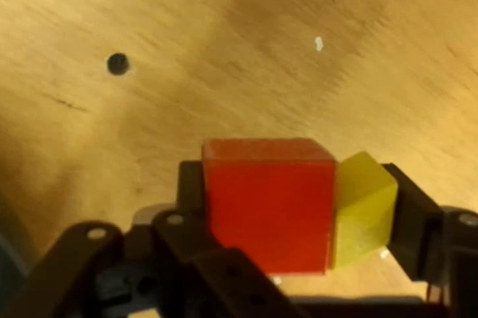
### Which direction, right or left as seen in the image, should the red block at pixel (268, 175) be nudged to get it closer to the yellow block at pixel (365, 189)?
right

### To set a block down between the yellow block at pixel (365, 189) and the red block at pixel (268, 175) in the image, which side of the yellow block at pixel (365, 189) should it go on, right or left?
left

